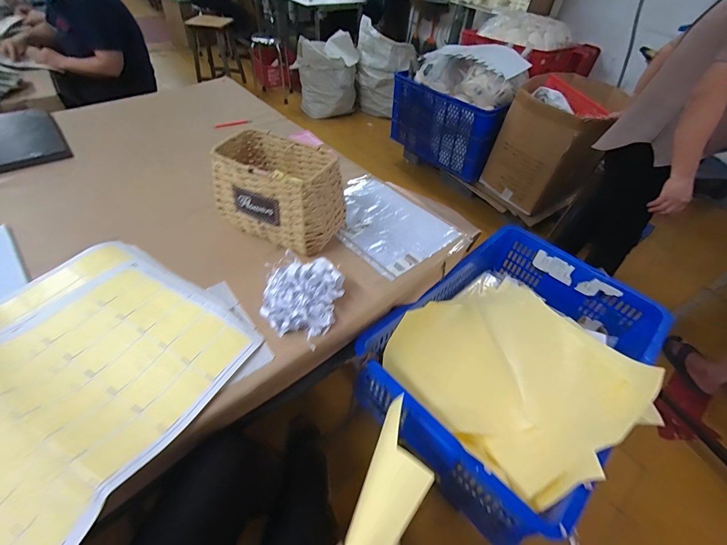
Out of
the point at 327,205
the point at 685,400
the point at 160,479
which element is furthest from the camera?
the point at 685,400

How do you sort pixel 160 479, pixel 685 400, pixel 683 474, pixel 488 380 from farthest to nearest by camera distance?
pixel 685 400, pixel 683 474, pixel 488 380, pixel 160 479

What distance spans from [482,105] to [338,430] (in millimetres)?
1621

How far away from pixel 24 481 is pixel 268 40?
2.765 metres

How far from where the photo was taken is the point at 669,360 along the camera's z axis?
1.392 meters

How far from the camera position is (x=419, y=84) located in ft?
5.934

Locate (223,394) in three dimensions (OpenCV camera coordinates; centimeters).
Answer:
(-20.4, 17.7, 49.1)

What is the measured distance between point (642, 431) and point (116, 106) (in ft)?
7.058

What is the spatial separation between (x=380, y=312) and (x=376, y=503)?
0.323m

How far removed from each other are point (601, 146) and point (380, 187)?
881 millimetres

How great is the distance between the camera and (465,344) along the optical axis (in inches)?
30.47

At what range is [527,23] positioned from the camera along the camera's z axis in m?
1.775

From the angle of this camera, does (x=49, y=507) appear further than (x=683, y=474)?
No

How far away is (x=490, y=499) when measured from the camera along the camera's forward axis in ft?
1.767

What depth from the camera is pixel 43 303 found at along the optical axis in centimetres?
54.5

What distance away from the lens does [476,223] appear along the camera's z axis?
1.986 metres

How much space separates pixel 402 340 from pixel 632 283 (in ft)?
4.828

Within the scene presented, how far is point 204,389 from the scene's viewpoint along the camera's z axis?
485mm

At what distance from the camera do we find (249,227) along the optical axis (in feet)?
2.255

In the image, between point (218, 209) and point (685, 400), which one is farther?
point (685, 400)

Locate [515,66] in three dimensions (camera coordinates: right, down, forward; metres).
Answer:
(0.707, -0.956, 1.565)

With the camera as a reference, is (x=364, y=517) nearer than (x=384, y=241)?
Yes

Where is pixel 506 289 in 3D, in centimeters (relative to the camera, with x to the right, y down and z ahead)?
(37.5, 4.4, 88.8)
